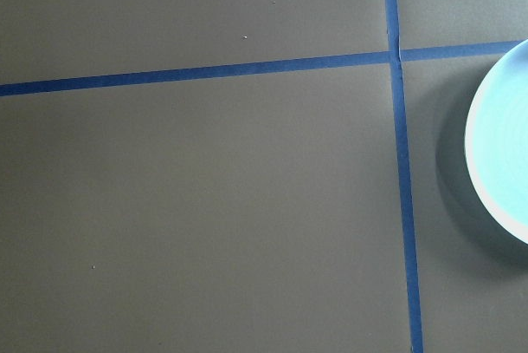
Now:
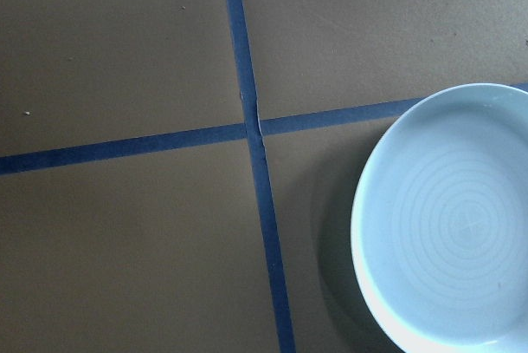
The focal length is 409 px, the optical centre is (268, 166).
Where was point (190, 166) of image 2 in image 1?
[348, 80]
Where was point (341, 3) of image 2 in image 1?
out of view
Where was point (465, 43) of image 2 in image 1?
out of view
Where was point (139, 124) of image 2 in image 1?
[316, 48]
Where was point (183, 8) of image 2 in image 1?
out of view
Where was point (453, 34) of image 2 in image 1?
out of view
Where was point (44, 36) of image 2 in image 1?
out of view
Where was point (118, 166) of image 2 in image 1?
[299, 76]
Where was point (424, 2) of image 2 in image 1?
out of view
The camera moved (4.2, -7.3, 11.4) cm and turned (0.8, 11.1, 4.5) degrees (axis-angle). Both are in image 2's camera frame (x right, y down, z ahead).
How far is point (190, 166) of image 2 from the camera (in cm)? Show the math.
Match in image 1: (348, 80)
Lens distortion: small
With the camera's turn undone = (348, 80) rotated by (-0.8, -11.1, -4.5) degrees = (261, 85)
Disparity in y = 85 - 166 = -81 px
Pixels from centre = 85 - 166 = -81 px
Depth = (focal length * move down - pixels from centre * move ahead) / disparity = (409 * (-7.3) - (-81) * 11.4) / (-81) = (-2985.7 - (-923.4)) / (-81) = -2062.3 / (-81) = 25.5 cm
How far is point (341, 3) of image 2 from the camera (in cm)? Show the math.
Match in image 1: out of view, so can't triangulate
Depth ≈ 27.2 cm
